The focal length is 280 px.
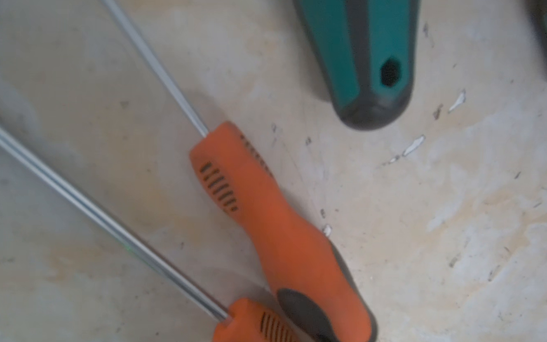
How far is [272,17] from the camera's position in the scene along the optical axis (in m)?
0.085

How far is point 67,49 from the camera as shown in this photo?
7.2 cm

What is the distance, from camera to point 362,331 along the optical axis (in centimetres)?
8.2

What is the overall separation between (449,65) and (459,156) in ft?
0.104

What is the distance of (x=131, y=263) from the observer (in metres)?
0.083

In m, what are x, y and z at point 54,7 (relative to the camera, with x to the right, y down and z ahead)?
(-0.053, -0.036, 0.071)

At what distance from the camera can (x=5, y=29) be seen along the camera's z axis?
0.224ft

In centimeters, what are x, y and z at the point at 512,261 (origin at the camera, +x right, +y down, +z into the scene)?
(11.2, 4.0, 13.1)

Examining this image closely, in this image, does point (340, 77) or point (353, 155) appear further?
point (353, 155)

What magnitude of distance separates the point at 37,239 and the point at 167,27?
67 mm

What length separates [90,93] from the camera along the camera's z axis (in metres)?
0.075

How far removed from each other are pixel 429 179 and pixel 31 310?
142 mm

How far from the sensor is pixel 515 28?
0.109 metres

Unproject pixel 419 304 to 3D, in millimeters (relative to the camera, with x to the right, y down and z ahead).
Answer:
(64, 56, 119)

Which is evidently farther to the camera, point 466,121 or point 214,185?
point 466,121

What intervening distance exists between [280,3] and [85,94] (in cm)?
5.8

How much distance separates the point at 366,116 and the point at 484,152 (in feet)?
0.236

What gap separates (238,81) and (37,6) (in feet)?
0.164

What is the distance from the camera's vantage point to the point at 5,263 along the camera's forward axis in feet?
0.240

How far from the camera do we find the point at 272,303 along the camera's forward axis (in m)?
0.098

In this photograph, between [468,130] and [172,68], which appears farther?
[468,130]
